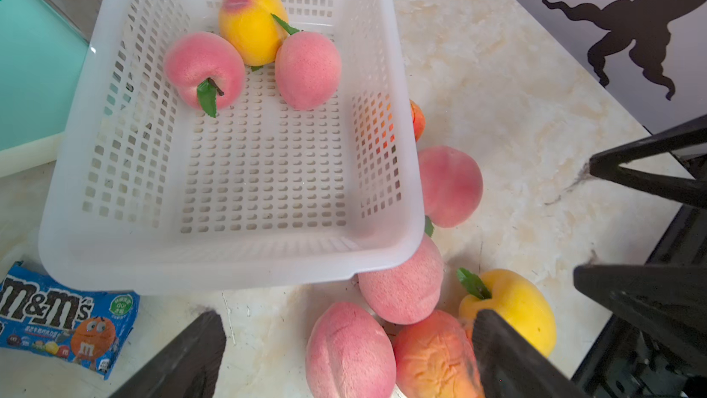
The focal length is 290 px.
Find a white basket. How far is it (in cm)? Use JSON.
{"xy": [268, 194], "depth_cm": 31.2}
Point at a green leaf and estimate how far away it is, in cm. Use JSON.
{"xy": [471, 281], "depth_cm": 29.2}
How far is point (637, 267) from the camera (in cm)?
13.1
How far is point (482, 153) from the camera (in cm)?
38.7
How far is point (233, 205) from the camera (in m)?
0.301
